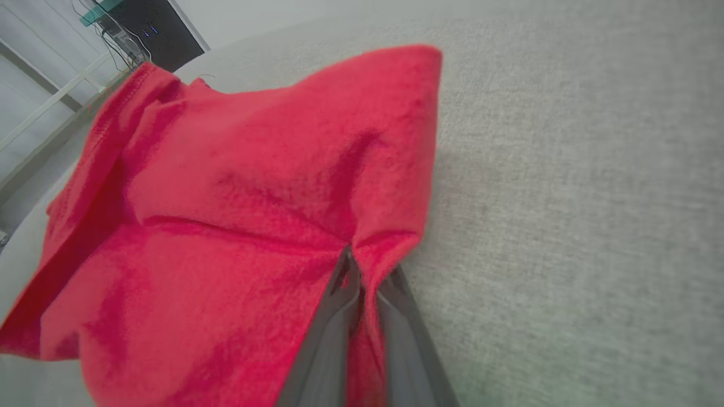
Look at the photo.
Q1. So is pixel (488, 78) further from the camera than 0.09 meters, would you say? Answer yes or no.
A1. Yes

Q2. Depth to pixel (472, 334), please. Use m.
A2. 0.083 meters

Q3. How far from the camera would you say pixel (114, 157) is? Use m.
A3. 0.154 meters

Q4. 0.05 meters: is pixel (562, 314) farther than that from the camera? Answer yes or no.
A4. Yes

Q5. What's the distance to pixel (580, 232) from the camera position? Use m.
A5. 0.086 meters

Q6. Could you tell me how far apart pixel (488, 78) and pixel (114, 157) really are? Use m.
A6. 0.208 meters

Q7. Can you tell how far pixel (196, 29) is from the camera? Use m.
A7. 0.885 meters

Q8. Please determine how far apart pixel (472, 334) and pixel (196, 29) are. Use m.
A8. 1.186 meters

